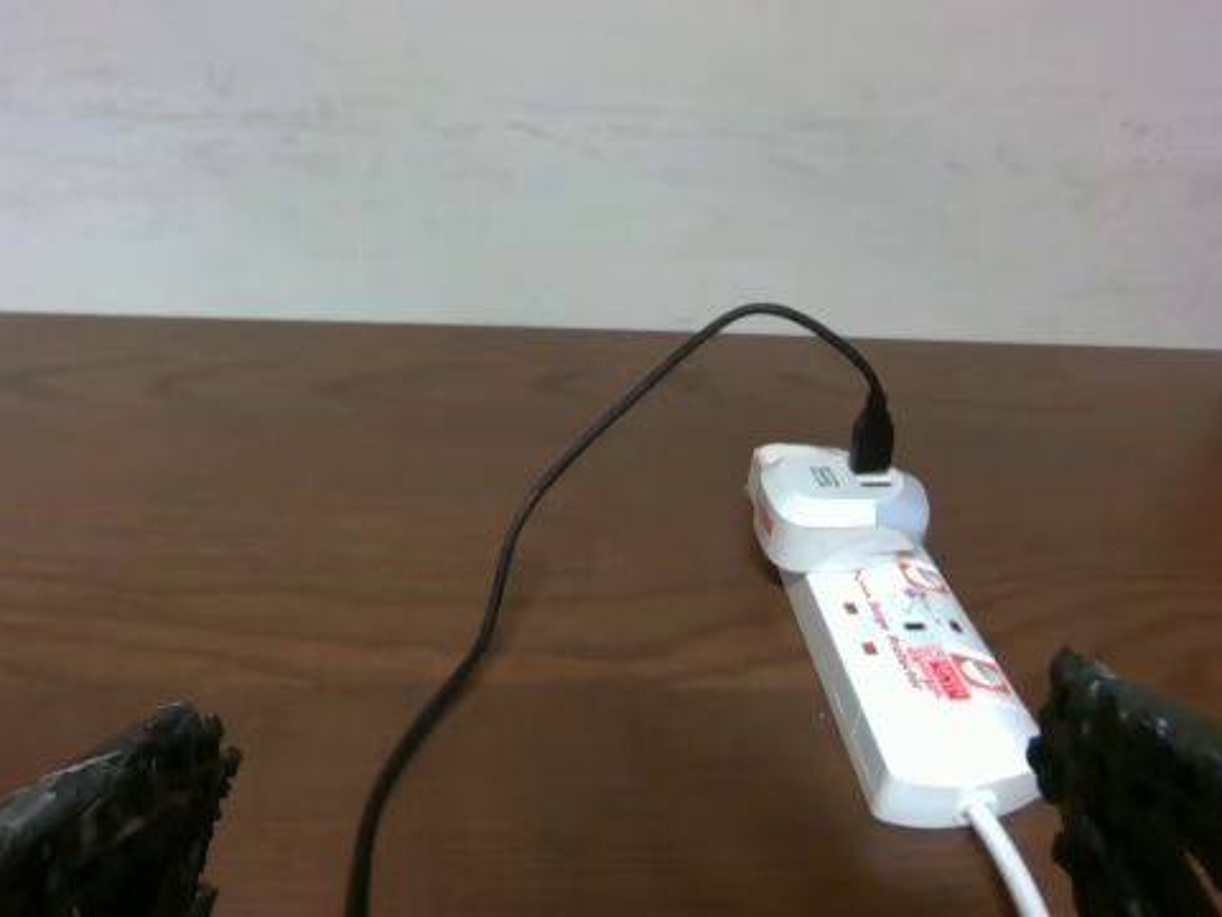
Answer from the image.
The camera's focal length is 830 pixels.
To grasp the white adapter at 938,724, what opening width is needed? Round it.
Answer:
6 centimetres.
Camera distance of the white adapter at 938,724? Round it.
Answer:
28 centimetres.
